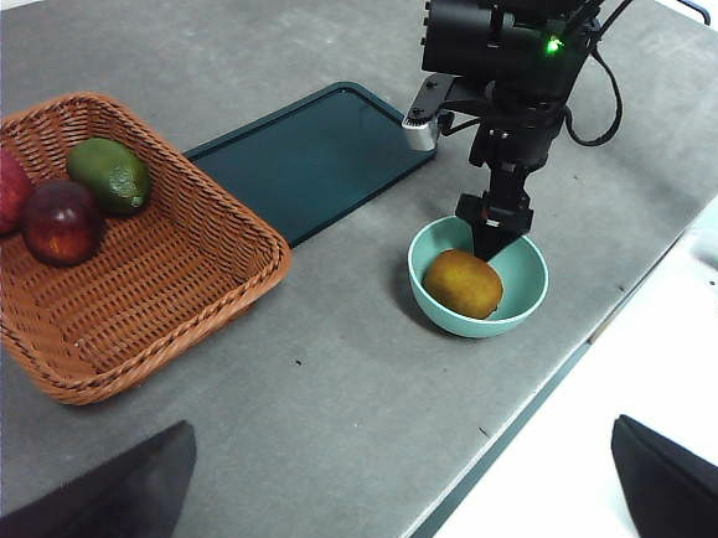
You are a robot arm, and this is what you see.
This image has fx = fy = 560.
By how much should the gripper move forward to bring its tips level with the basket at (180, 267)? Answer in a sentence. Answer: In the gripper's forward direction, the gap from the tips to the basket at (180, 267) measures 0.361 meters.
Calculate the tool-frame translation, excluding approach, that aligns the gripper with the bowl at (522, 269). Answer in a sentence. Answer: To center the bowl at (522, 269) on the tool axis, the gripper moves 0.103 meters to the right and 0.082 meters down.
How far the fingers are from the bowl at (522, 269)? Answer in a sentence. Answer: Measured from the fingertips, the bowl at (522, 269) is 0.398 meters away.
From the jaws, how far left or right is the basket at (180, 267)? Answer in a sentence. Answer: Lining my fingers up with the basket at (180, 267) takes a sideways move of 0.196 meters to the left.
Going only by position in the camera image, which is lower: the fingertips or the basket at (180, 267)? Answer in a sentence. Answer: The fingertips are lower in the camera image.
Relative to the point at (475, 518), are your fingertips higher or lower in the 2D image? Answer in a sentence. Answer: The fingertips are higher in the 2D image.
